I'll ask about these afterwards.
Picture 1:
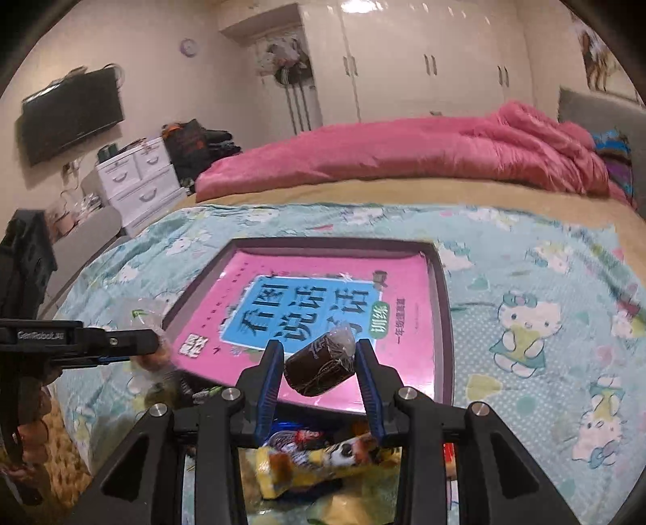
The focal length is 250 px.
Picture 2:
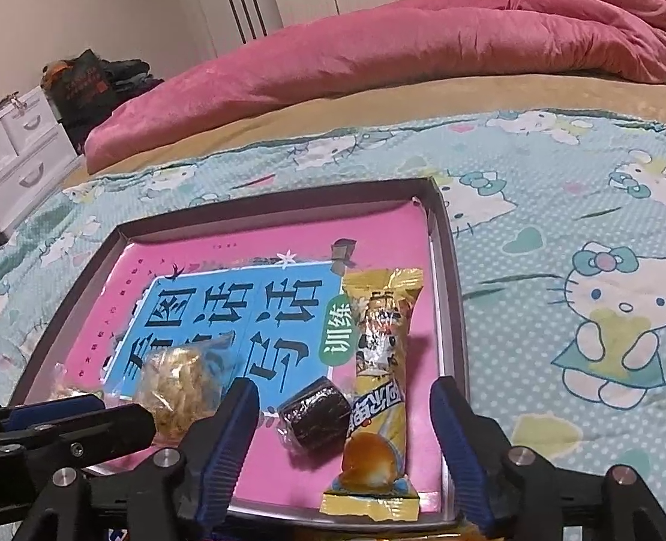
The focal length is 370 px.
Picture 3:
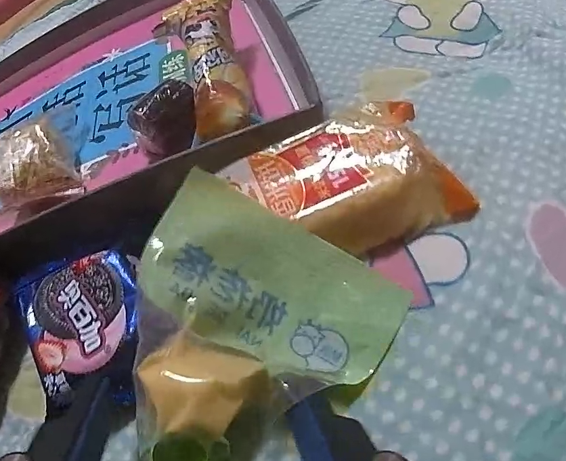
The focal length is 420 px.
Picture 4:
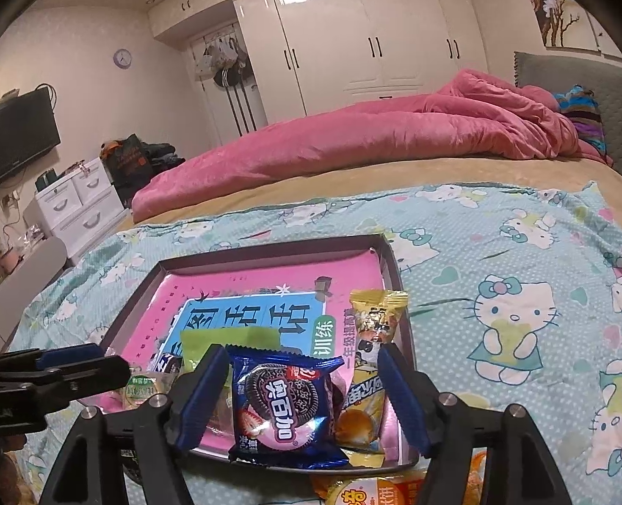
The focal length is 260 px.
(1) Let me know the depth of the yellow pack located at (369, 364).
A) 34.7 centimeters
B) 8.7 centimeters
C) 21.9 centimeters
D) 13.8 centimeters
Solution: D
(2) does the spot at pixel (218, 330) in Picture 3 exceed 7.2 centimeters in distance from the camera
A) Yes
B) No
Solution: A
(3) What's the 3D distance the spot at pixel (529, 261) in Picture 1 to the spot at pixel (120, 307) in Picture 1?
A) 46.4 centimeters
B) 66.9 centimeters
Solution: B
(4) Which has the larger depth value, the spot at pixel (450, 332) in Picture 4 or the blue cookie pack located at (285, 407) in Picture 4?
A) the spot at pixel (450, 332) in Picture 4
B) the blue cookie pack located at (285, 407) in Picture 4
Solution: A
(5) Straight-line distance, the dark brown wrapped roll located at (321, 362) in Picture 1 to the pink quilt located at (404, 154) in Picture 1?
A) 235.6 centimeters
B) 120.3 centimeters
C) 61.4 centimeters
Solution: C
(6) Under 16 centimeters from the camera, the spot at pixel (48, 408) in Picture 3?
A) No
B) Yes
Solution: B
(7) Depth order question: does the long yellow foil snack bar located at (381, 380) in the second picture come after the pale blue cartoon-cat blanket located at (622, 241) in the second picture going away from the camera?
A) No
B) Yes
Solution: A
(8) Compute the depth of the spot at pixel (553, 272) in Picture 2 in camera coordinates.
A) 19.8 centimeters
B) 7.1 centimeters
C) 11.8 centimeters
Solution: A
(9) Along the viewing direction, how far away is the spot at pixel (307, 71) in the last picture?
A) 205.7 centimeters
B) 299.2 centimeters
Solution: A
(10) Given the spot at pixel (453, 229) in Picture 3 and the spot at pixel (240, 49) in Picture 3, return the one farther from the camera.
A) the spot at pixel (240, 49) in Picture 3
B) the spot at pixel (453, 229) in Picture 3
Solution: A
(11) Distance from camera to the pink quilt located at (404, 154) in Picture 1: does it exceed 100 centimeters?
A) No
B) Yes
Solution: A
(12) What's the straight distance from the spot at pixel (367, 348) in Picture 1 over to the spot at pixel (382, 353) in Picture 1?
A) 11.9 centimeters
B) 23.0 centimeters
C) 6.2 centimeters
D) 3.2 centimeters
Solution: A
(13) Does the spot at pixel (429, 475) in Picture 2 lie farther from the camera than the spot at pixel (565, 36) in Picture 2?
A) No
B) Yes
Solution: A
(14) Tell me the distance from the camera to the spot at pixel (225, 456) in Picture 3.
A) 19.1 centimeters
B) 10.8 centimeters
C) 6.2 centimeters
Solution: B
